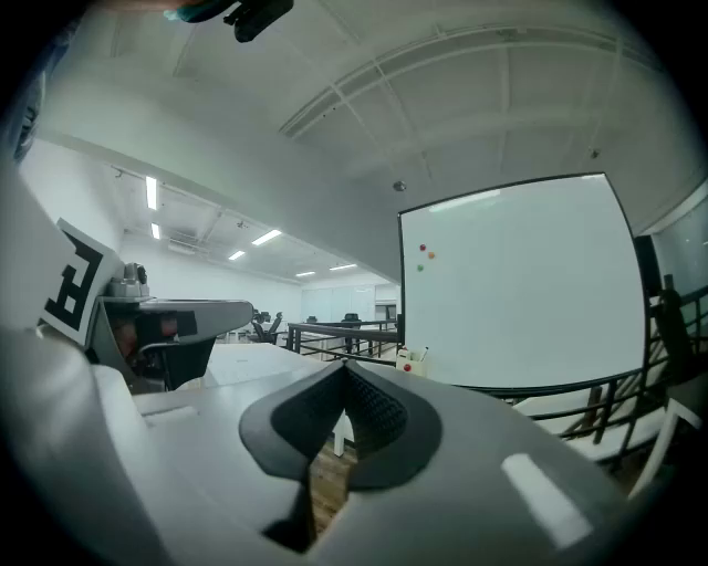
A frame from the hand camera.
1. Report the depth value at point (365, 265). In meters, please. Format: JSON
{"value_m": 3.32}
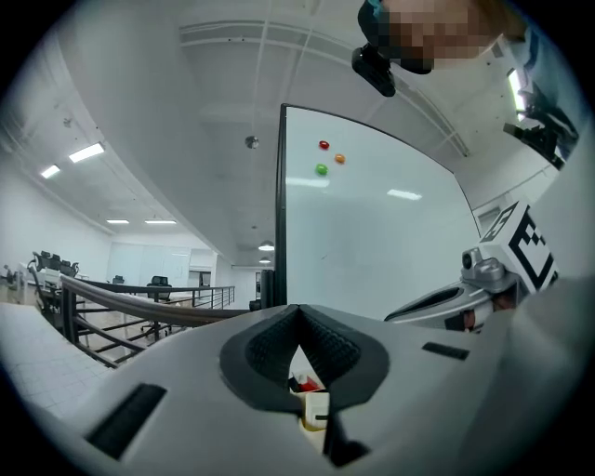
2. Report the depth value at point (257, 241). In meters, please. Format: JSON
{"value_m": 4.42}
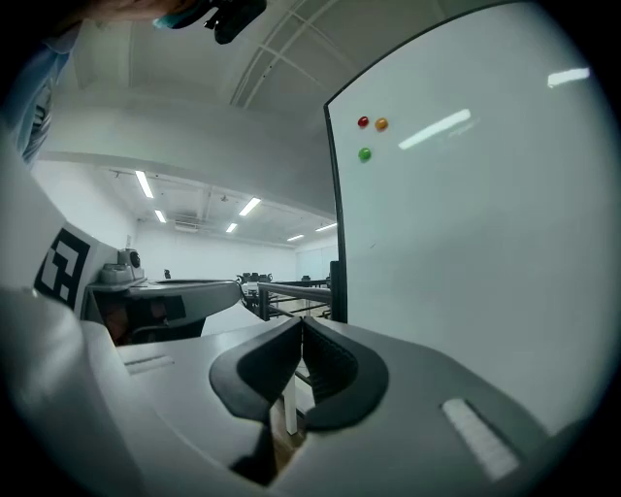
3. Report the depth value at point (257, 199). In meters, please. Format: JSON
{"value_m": 3.14}
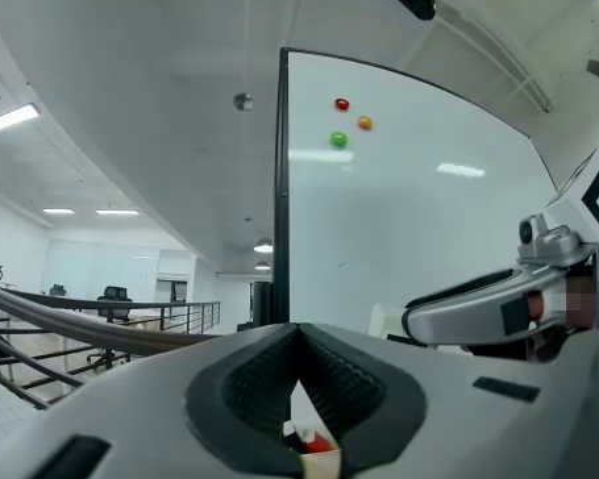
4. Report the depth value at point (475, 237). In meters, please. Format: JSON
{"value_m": 0.29}
